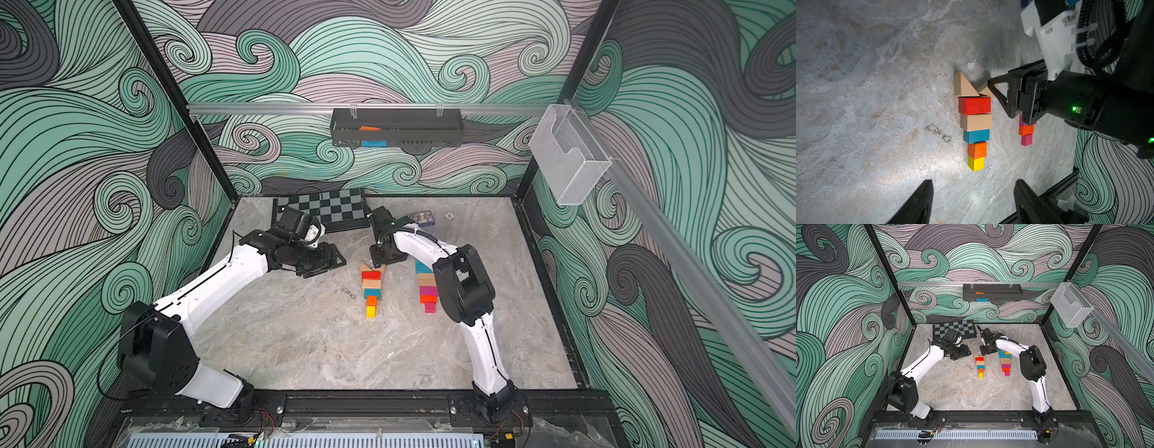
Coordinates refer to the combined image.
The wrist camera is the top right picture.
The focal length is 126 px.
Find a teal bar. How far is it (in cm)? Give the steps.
Pixel: (976, 135)
Edge pixels: (963, 137), (989, 136)
Apparent size = sqrt((989 - 963)^2 + (137 - 136)^2) = 26 px
Real size: about 5.5 cm
Distance from the camera = focal length * real size / apparent size = 126 * 5.5 / 26 = 26.7 cm
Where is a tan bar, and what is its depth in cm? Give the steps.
Pixel: (976, 122)
Edge pixels: (960, 122), (992, 122)
Apparent size = 992 - 960 = 32 px
Real size: about 6.6 cm
Distance from the camera = focal length * real size / apparent size = 126 * 6.6 / 32 = 26.0 cm
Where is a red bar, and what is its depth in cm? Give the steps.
Pixel: (974, 105)
Edge pixels: (958, 106), (990, 105)
Apparent size = sqrt((990 - 958)^2 + (106 - 105)^2) = 32 px
Real size: about 6.5 cm
Distance from the camera = focal length * real size / apparent size = 126 * 6.5 / 32 = 25.6 cm
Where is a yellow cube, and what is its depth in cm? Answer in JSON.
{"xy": [976, 163], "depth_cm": 25.9}
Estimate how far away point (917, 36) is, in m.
0.199
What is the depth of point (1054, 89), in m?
0.169
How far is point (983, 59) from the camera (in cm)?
26.7
